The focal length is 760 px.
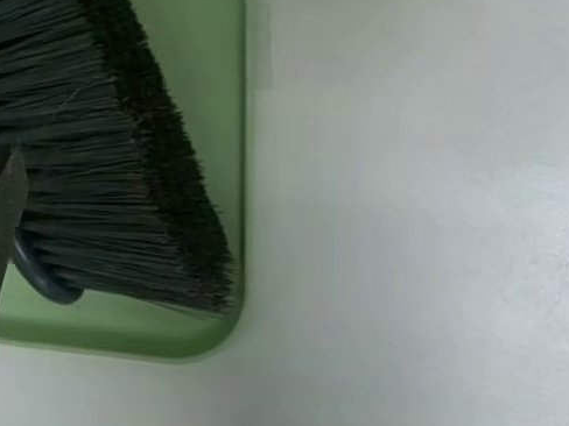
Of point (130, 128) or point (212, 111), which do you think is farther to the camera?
point (212, 111)

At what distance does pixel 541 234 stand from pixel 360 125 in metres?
0.08

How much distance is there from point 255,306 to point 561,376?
0.397ft

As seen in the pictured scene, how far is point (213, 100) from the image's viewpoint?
0.29 meters

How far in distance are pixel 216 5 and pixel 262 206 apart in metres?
0.08

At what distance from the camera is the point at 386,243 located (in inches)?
11.65

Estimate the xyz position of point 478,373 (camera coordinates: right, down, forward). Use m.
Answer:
(0.076, 0.063, 0.302)

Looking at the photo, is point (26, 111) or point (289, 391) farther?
point (289, 391)

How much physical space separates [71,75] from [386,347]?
160 mm

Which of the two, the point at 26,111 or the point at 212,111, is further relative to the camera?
the point at 212,111

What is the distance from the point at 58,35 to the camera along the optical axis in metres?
0.25

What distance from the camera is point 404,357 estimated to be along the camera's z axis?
0.30 metres

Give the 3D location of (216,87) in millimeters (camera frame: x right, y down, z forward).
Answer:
(-27, -48, 291)

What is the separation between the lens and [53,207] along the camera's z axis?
0.850 feet

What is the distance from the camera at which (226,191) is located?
11.75 inches

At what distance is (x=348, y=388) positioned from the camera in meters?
0.31

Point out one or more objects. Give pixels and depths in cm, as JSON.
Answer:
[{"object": "brush", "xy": [76, 128], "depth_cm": 25.0}]

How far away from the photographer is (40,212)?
263 mm
